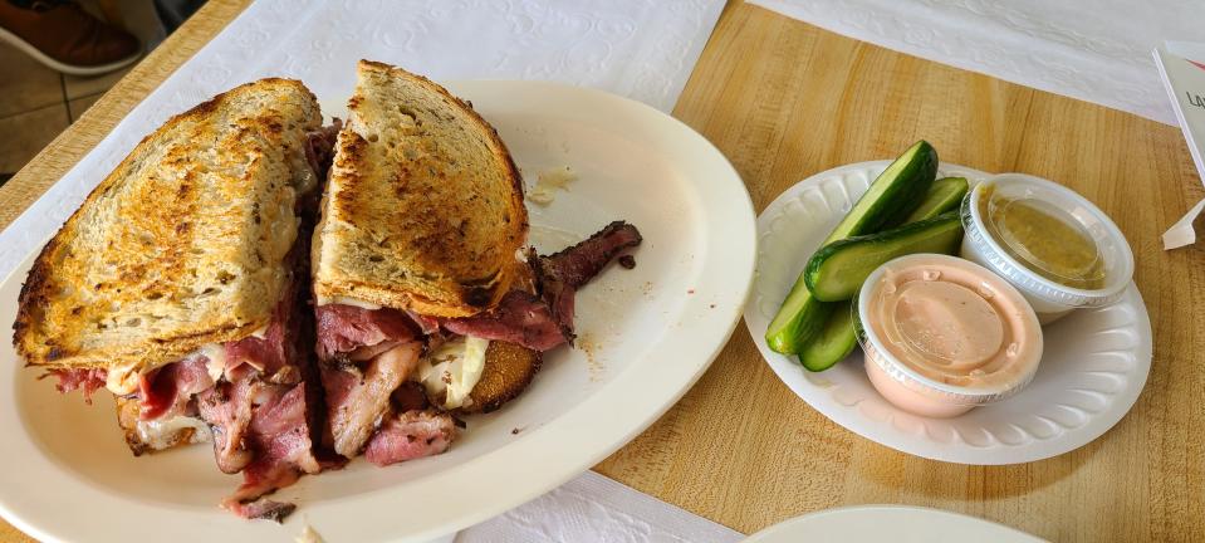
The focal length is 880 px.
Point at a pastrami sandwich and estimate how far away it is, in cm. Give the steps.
Location: (199, 287)
Edge pixels: (221, 94), (225, 505)
Size in pixels = √((225 - 221)² + (505 - 94)²) = 411 px
Real size ≈ 14.2 cm
Distance from the camera = focal length × real size / size in pixels = 880 × 14.2 / 411 = 30.4 cm
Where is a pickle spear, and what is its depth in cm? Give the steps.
Location: (856, 223)
Edge pixels: (773, 348), (929, 145)
Size in pixels = √((929 - 773)² + (348 - 145)²) = 256 px
Real size ≈ 9.7 cm
Distance from the camera = focal length × real size / size in pixels = 880 × 9.7 / 256 = 33.3 cm
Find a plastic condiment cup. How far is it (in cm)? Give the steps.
Location: (944, 334)
Edge pixels: (853, 307), (1037, 362)
Size in pixels = √((1037 - 853)² + (362 - 307)²) = 192 px
Real size ≈ 6.4 cm
Distance from the camera = focal length × real size / size in pixels = 880 × 6.4 / 192 = 29.3 cm
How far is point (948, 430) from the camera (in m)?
0.29
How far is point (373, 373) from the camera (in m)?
0.31
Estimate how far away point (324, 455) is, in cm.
30.3
